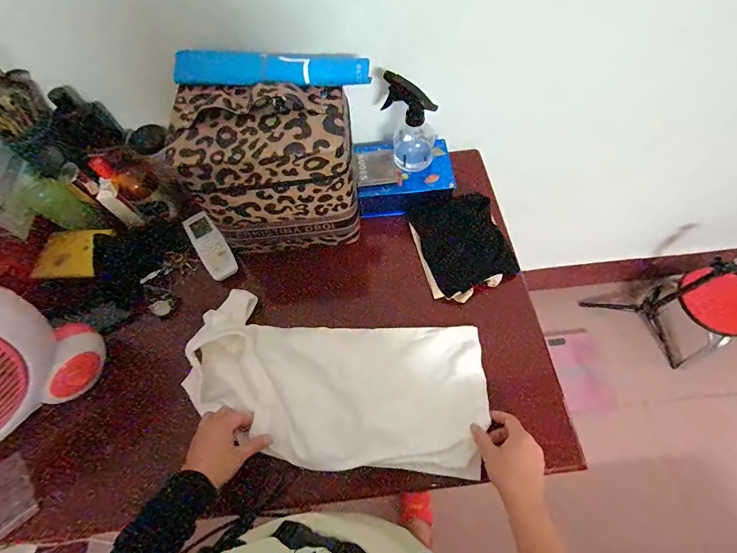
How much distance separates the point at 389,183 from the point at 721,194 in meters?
1.705

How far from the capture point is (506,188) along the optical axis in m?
1.686

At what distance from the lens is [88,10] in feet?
2.182

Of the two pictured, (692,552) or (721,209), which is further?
(721,209)

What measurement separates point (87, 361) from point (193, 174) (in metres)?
0.329

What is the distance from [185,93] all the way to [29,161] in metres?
0.283

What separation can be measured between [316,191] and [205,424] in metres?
0.354

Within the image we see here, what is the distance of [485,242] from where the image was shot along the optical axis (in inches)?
25.88

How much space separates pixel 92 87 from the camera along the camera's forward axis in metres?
0.820

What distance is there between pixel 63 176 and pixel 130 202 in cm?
10.2

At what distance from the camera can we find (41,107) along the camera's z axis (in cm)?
56.6

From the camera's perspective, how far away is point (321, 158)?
1.550ft

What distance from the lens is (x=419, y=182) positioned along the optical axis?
0.658 meters

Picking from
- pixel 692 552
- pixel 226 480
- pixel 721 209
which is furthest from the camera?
pixel 721 209

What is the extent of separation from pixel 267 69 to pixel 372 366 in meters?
0.453

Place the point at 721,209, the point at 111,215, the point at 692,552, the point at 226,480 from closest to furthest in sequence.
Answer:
the point at 226,480 → the point at 111,215 → the point at 692,552 → the point at 721,209

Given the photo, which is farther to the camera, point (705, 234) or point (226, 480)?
point (705, 234)

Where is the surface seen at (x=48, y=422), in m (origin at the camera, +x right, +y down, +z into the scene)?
(-0.504, 0.230, 0.579)

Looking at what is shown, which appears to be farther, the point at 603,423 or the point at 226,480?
the point at 603,423

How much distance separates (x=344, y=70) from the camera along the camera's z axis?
0.504 m

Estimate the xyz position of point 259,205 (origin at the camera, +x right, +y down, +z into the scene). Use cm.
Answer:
(-16.2, -10.5, 54.6)

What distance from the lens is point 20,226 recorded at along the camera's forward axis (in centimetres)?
59.9

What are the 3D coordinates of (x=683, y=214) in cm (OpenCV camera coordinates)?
(138.9, -27.4, 162.6)
